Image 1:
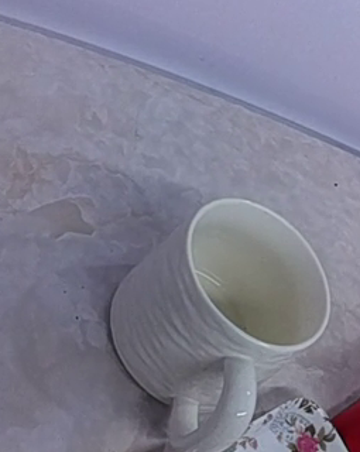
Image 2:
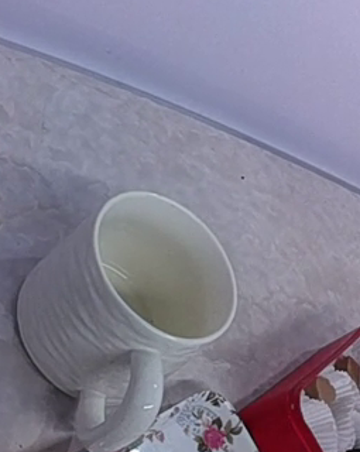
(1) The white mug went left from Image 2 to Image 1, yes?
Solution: No
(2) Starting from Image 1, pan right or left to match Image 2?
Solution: Right
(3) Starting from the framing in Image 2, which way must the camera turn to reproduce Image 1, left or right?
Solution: Left
